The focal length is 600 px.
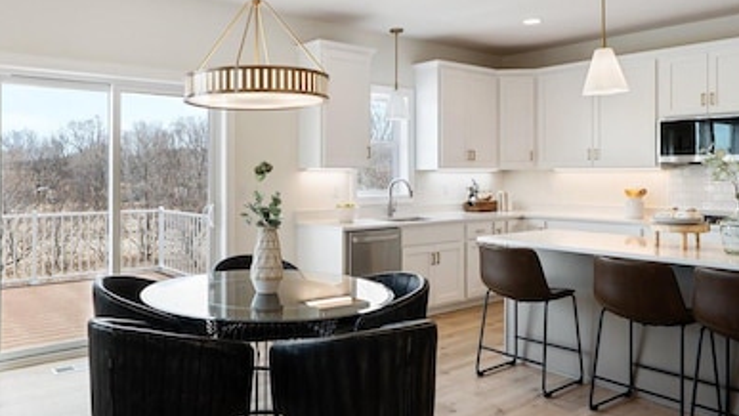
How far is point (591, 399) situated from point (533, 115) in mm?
3855

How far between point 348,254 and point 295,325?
258 centimetres

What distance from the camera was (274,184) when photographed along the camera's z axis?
507 cm

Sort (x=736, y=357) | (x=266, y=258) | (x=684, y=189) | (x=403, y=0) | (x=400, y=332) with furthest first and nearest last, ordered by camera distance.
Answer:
1. (x=684, y=189)
2. (x=403, y=0)
3. (x=736, y=357)
4. (x=266, y=258)
5. (x=400, y=332)

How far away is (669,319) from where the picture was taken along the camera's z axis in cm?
341

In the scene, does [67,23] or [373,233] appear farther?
[373,233]

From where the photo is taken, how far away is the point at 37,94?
3.86 meters

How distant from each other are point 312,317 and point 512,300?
7.08 ft

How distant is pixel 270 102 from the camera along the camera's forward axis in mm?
2977

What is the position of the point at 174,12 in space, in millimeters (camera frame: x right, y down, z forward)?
(-1497, -1508, 4393)

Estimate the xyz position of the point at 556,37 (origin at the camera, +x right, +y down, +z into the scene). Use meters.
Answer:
(1.90, -1.79, 6.57)

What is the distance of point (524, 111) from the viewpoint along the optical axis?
22.5 ft

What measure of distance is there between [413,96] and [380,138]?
57 cm

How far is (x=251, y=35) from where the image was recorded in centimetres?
485

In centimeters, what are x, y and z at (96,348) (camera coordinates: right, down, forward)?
(-101, 52, 212)

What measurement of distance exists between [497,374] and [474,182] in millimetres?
3179

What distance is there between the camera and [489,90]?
673 cm

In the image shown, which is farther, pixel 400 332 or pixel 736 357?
pixel 736 357

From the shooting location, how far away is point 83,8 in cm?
390

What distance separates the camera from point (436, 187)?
6.64 m

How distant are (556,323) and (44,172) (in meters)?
3.66

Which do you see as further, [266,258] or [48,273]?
[48,273]

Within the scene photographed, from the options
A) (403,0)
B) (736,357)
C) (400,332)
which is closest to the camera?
(400,332)
